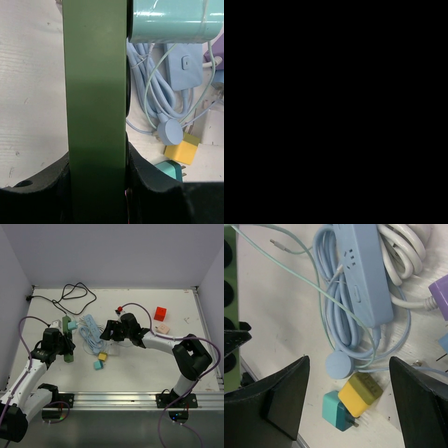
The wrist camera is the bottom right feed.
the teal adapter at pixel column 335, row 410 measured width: 2 inches
